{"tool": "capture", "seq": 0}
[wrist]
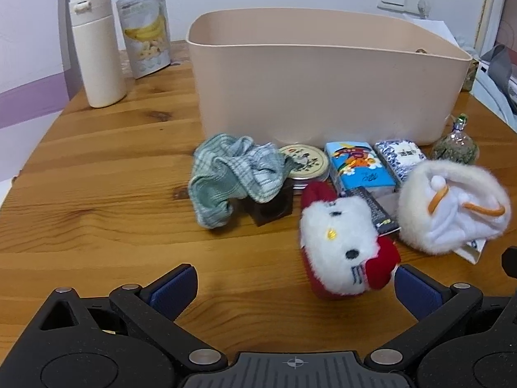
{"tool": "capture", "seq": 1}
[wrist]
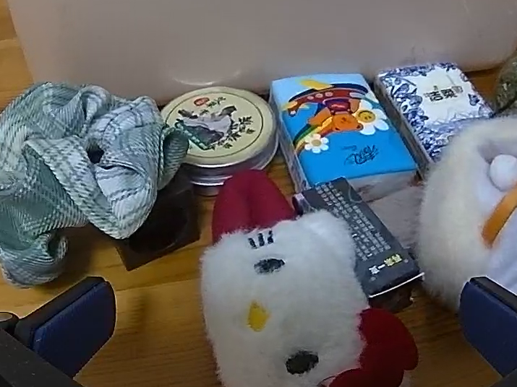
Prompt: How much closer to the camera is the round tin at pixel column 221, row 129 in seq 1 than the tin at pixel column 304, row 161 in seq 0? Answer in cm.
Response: 4.6 centimeters

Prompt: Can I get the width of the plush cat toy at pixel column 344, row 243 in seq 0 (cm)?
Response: 5.0 centimeters

